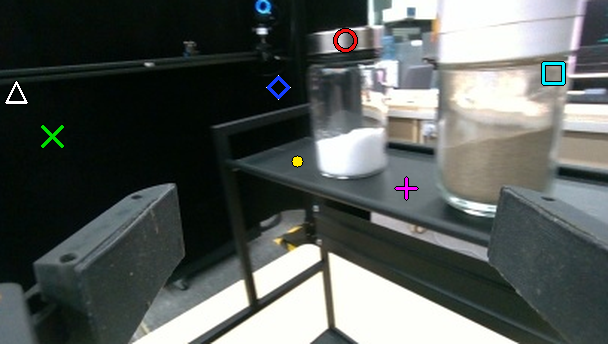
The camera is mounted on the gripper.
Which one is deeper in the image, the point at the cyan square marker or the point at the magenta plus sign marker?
The point at the magenta plus sign marker is farther.

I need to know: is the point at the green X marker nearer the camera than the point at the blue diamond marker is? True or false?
True

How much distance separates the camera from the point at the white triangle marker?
It's about 36.7 inches away.

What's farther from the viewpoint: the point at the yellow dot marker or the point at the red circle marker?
It's the point at the yellow dot marker.

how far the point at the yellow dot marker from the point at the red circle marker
Approximately 4.3 inches.

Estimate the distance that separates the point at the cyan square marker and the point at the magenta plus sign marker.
Just about 3.8 inches.

